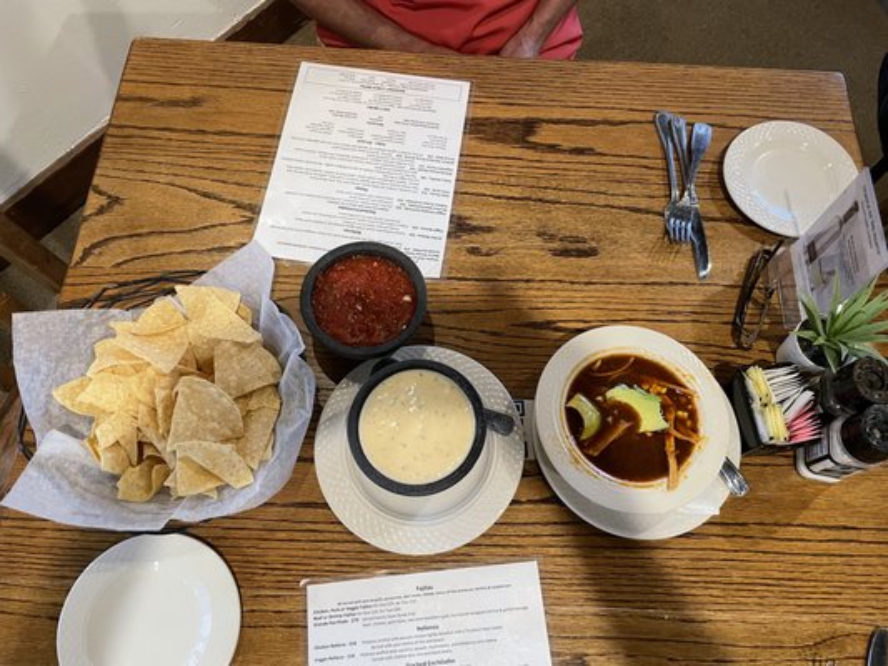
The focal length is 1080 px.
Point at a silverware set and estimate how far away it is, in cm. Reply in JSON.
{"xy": [685, 195], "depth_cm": 116.3}
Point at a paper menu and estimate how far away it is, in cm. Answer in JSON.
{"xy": [365, 164], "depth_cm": 118.8}
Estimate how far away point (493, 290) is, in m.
1.12
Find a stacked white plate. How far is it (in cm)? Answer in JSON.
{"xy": [615, 493], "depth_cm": 96.0}
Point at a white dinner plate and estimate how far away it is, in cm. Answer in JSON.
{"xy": [435, 526], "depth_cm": 99.7}
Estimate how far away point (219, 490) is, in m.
0.95
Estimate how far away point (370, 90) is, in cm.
123.2
